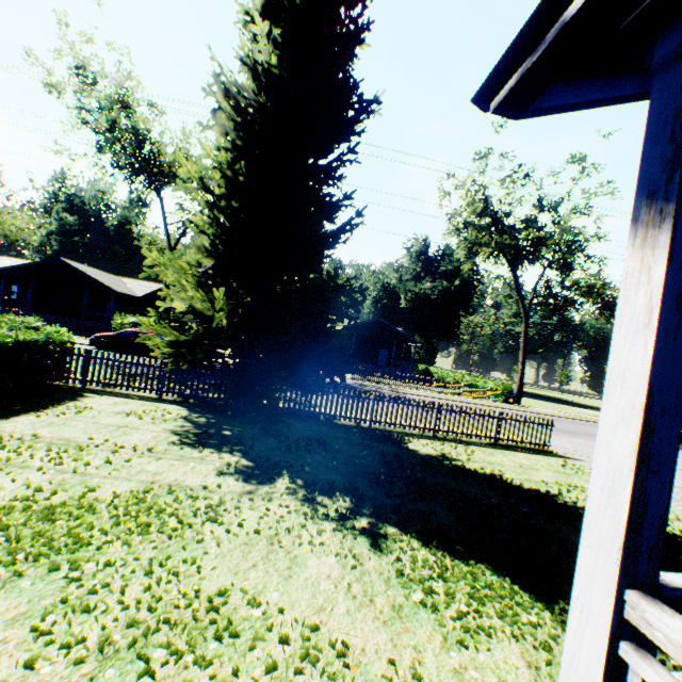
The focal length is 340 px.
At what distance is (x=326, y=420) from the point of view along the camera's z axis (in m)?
12.6

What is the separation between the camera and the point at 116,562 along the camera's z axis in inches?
152

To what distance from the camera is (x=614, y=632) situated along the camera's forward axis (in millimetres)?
1365

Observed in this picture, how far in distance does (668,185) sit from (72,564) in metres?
5.77

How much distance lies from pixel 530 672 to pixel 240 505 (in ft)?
13.4

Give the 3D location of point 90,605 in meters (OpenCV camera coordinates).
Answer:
(-2.38, 2.51, 3.23)

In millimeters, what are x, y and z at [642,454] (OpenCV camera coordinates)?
(1213, 457, 1374)

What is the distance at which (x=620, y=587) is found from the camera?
137 cm

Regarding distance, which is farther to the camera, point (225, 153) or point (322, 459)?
point (225, 153)

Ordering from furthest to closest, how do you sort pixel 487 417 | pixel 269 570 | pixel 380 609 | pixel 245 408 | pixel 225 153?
pixel 487 417
pixel 245 408
pixel 225 153
pixel 269 570
pixel 380 609

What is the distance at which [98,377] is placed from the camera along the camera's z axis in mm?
11719

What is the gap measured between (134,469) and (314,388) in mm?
6285

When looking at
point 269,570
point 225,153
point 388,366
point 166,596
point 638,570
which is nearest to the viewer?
point 638,570

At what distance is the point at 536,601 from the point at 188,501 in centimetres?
510

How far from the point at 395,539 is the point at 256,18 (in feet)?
41.5

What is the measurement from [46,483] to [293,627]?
14.4ft

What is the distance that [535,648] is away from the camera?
3.62 metres

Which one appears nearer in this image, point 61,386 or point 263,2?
point 263,2

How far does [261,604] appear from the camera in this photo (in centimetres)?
360

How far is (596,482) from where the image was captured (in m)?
1.52

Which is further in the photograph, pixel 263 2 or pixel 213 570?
pixel 263 2

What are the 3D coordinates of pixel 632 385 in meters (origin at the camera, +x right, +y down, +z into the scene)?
(1.22, 0.19, 1.43)

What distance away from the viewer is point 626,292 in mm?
1530
